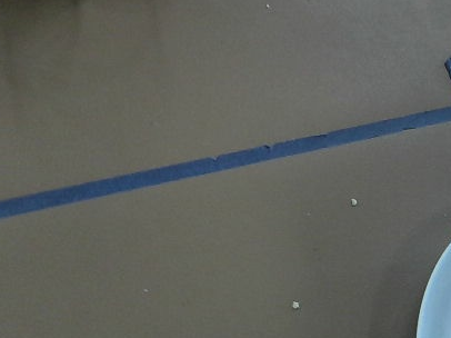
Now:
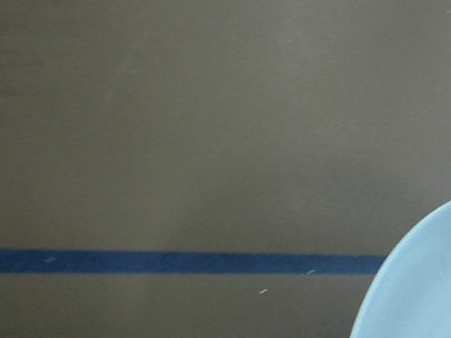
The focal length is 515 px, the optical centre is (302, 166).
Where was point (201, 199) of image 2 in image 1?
out of view
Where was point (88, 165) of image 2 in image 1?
out of view
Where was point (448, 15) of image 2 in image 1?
out of view
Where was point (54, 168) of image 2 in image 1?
out of view
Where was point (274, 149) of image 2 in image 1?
out of view
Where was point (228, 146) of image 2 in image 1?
out of view
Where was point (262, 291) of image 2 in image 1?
out of view
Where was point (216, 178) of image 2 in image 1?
out of view
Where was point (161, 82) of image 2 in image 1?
out of view
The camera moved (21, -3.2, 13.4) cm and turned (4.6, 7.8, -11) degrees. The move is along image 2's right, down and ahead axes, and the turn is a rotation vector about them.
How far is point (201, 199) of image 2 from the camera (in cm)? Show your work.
Match in image 1: out of view, so can't triangulate
Depth by eye ~ 24.9 cm
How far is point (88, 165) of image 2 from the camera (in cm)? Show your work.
Match in image 1: out of view, so can't triangulate
Depth by eye ~ 23.6 cm
